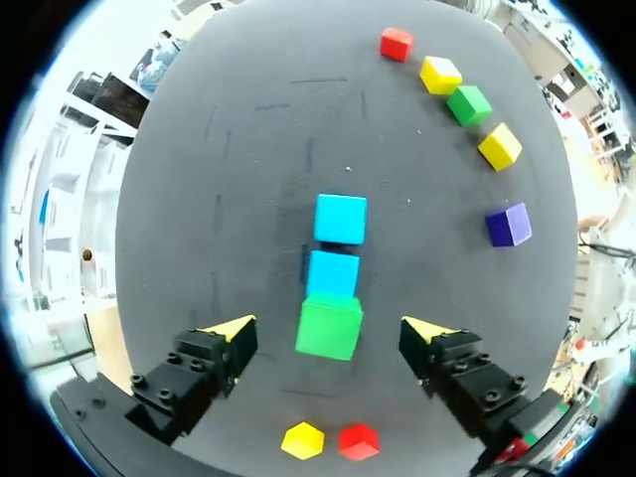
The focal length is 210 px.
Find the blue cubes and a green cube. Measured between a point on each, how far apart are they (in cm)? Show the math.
Blue cubes: at (340, 218), depth ≈ 12.9 cm
Green cube: at (330, 326), depth ≈ 10.1 cm
Gap across the image ≈ 5.8 cm
Depth gap = 12.9 - 10.1 = 2.8 cm
Distance = √(gap across the image² + depth gap²) = √(5.8² + 2.8²) = 6.4 cm
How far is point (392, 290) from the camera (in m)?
0.154
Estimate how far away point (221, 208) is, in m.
0.171
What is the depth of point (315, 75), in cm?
16.7
